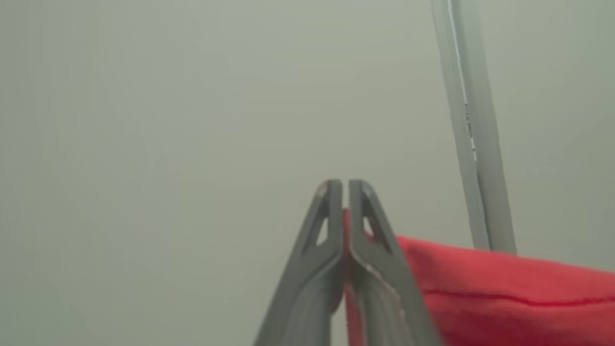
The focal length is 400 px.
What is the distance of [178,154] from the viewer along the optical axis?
1.829ft

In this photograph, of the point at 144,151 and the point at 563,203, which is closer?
the point at 144,151

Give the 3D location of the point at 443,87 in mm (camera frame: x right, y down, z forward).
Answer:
(215, -135, 614)

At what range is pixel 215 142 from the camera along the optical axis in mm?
565

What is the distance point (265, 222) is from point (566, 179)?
1.689ft

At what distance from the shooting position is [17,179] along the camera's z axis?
522 millimetres

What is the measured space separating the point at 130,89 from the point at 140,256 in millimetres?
217

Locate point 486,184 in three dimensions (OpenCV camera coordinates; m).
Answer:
(0.296, 0.020, 0.638)

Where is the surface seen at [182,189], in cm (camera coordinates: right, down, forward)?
(-16.4, 2.3, 55.9)

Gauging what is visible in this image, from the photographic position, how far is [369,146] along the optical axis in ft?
1.98

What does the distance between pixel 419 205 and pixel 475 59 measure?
0.25 meters

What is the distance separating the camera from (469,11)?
1.962 ft

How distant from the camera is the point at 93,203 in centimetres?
54.0

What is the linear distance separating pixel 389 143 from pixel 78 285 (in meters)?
0.46

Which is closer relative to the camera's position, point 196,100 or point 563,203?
point 196,100

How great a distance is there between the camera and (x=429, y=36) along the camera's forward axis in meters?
0.60

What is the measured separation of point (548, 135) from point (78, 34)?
0.71 metres

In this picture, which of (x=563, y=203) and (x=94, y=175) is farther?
(x=563, y=203)

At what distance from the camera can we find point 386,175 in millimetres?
608

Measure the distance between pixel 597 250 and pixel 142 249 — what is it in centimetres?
73.6

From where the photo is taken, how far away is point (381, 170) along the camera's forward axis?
0.61 m
